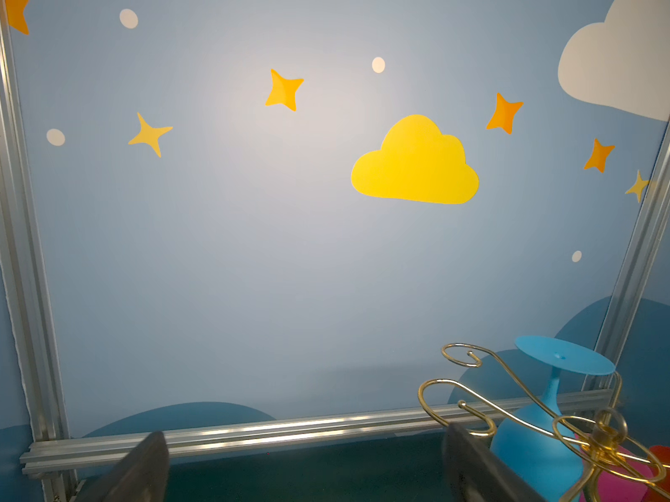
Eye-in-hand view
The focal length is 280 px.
What's the z-distance of pixel x=307, y=388 from the camera, in inches?
=> 20.7 inches
From the camera, how far is pixel x=248, y=423, in inches?
=> 19.4 inches
Depth comparison between pixel x=127, y=431 and pixel x=265, y=467: which is farther?
=> pixel x=265, y=467
does pixel x=206, y=355 sit further than 27 inches away from the lens
=> no
